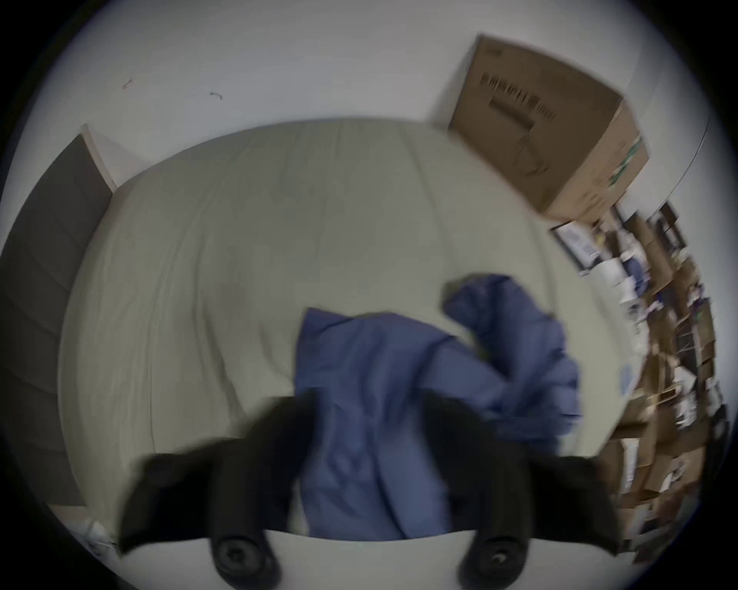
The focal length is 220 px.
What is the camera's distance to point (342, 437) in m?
0.199

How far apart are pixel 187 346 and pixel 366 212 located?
34.0 centimetres

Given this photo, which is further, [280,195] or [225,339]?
[280,195]

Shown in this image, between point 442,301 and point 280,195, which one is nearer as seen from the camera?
point 442,301

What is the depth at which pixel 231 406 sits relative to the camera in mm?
206

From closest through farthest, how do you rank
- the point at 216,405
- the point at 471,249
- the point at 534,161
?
the point at 216,405
the point at 471,249
the point at 534,161

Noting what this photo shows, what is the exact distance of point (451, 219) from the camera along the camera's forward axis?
356 millimetres

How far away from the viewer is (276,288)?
274 millimetres

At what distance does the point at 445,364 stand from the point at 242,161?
0.580m

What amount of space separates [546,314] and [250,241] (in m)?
0.503

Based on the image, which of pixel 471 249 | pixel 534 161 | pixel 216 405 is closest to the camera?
pixel 216 405

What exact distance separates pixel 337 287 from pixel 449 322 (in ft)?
0.505

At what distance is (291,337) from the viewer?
0.249m

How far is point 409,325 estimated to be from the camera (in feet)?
0.840

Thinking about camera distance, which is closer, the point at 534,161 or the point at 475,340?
the point at 475,340

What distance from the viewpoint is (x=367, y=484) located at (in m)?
0.174

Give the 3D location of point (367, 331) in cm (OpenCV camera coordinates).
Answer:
(-0.3, 4.1, 25.0)

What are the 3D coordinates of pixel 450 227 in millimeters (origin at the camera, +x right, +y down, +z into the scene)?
(139, -118, 347)

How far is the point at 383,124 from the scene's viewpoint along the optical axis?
516 millimetres

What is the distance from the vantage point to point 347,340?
0.243m

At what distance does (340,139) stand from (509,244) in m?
0.457

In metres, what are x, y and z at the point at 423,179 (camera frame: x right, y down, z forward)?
(0.112, -0.242, 0.402)

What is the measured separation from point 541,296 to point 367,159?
17.33 inches
